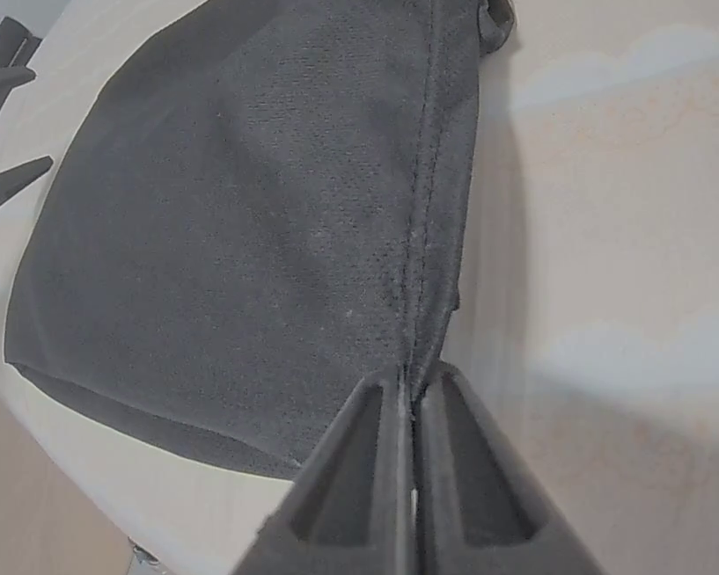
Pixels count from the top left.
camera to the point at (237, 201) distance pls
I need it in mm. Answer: 142
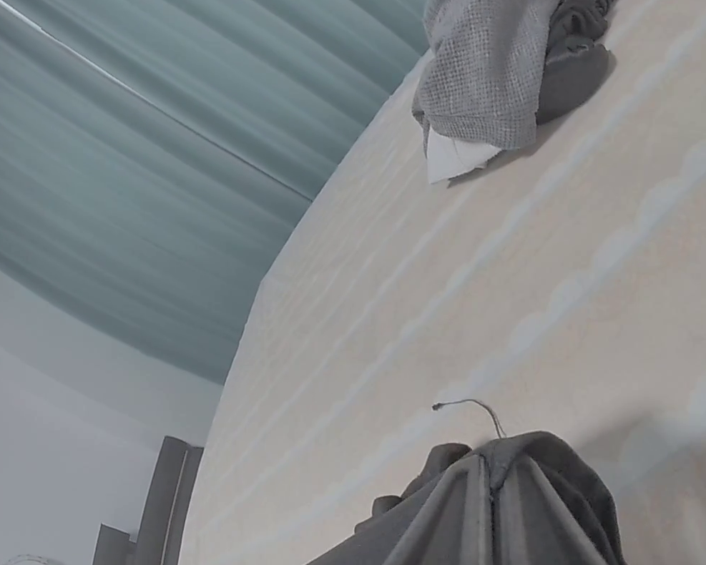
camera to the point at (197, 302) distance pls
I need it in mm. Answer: 2217
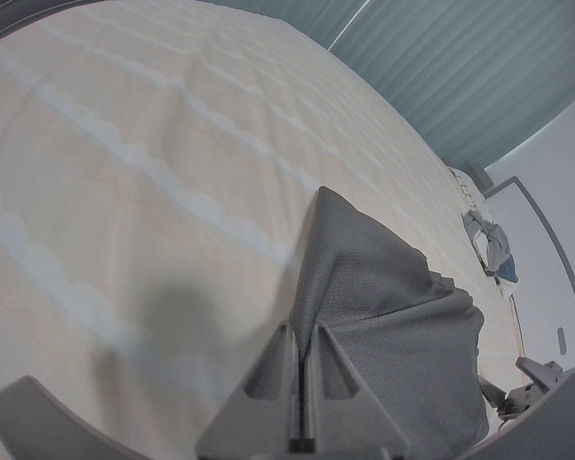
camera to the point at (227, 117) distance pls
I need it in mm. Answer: 147
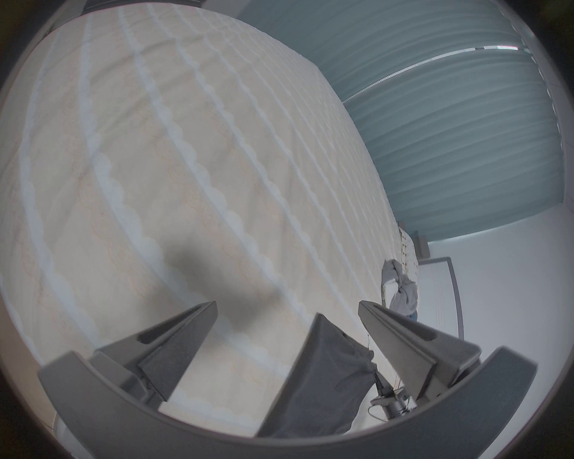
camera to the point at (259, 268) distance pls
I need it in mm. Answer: 163
